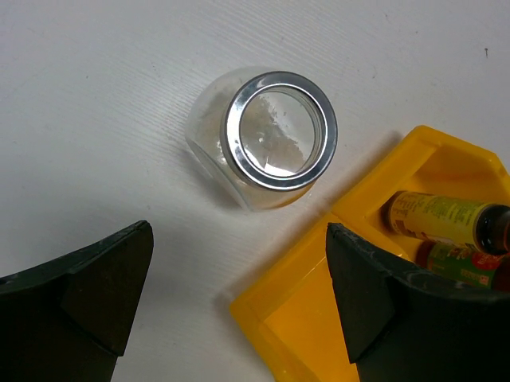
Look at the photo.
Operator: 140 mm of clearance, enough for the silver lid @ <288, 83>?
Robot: Yes
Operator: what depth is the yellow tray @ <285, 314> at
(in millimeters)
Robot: 293 mm
